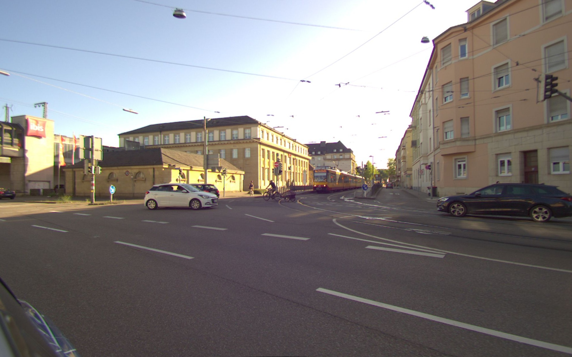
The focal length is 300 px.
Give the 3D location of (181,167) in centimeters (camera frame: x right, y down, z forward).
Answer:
(-1227, -120, 3642)

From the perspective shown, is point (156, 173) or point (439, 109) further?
point (156, 173)

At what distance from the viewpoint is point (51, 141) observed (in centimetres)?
4564

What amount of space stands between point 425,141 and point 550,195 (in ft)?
99.1

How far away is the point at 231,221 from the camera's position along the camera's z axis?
36.5 ft

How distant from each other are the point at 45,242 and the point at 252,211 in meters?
8.52

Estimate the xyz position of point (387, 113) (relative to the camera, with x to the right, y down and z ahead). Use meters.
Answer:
(6.90, -4.08, 19.47)

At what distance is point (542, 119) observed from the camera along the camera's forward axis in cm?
2019

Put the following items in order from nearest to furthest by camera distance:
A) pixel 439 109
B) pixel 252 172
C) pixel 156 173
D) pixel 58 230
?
pixel 58 230 → pixel 439 109 → pixel 156 173 → pixel 252 172

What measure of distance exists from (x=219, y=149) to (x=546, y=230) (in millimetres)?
57283

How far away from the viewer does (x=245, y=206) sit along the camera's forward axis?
60.5 feet

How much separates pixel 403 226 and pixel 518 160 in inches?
729

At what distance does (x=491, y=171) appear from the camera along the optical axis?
78.0 feet

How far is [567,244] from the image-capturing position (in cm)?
636

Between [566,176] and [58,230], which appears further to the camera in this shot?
[566,176]

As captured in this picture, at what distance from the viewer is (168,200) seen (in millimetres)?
16116

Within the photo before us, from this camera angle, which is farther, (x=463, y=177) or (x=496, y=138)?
(x=463, y=177)

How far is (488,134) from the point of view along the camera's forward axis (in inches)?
943

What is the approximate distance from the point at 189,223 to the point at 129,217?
13.5 ft

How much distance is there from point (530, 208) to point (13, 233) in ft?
58.0

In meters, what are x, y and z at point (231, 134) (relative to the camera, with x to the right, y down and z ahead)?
(-10.17, -8.50, 61.07)

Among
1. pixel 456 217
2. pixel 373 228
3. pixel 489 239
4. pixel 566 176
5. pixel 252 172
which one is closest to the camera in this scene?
pixel 489 239

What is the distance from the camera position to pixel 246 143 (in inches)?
2333
